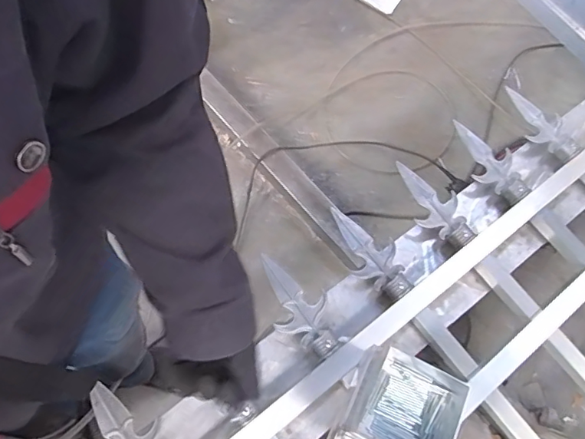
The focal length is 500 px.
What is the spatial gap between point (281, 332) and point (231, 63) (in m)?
1.166

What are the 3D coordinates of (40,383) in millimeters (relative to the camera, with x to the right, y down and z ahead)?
(-222, 145, 452)

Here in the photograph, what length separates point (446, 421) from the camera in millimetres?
571

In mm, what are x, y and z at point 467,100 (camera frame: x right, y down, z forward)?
(562, -383, 1570)

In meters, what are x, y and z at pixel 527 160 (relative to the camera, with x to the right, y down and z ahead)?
(0.398, -0.100, 0.824)

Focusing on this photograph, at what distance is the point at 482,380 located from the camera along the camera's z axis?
660mm

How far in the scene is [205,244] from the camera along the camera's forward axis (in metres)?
0.453

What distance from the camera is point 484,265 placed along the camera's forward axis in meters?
0.731

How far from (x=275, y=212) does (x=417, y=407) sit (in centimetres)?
93.6

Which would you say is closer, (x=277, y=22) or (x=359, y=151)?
(x=359, y=151)

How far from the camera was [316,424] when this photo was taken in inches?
25.77

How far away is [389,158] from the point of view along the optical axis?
4.955 feet

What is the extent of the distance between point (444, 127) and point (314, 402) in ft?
3.614

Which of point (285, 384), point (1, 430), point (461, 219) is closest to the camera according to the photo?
point (1, 430)

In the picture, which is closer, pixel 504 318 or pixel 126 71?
pixel 126 71

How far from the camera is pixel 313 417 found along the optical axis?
65.7 centimetres

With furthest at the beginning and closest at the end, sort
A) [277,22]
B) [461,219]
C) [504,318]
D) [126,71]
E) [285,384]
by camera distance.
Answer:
[277,22], [504,318], [461,219], [285,384], [126,71]

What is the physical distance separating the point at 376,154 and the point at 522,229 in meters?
0.781

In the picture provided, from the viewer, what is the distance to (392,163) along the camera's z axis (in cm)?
149.6

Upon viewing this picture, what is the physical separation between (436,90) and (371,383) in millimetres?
1232

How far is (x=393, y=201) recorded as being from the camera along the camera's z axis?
1.460 m

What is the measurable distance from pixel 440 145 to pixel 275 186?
53.0 cm

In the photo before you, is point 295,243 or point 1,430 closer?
point 1,430
